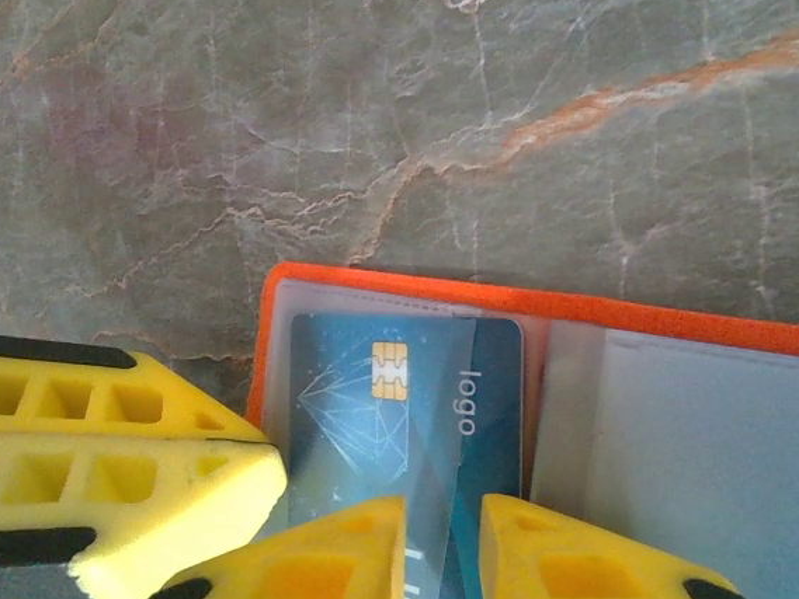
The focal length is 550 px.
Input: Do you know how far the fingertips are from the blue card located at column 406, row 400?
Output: 0.024 m.
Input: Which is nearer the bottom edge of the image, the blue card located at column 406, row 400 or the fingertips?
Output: The fingertips.
